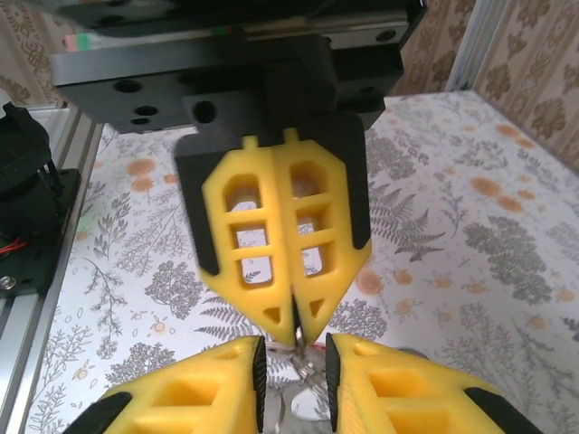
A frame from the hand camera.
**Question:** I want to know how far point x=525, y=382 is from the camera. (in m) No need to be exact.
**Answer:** Approximately 0.31 m

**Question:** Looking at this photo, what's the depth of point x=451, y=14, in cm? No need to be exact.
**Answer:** Approximately 68 cm

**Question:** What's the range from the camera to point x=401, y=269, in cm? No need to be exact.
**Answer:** Approximately 40 cm

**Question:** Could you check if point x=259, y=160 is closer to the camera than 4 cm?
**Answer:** No

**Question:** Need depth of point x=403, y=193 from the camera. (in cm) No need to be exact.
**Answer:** Approximately 49 cm

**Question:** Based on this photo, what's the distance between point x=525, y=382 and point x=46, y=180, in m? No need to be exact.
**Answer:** Approximately 0.57 m

